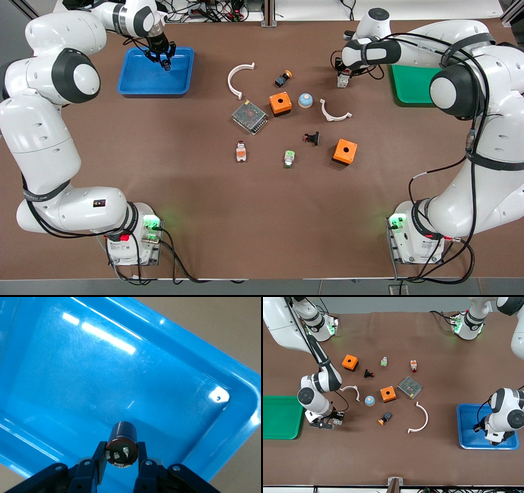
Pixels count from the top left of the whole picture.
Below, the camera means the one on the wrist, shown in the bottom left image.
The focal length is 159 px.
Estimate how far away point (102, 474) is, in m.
0.139
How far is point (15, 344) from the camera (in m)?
0.206
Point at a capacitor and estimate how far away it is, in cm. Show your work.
Location: (122, 440)
Opposite edges: (107, 444), (137, 444)
Apparent size = 137 - 107 = 30 px
Actual size ~ 2.9 cm
Distance = focal length * actual size / apparent size = 159 * 2.9 / 30 = 15.4 cm
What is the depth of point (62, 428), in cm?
22.5
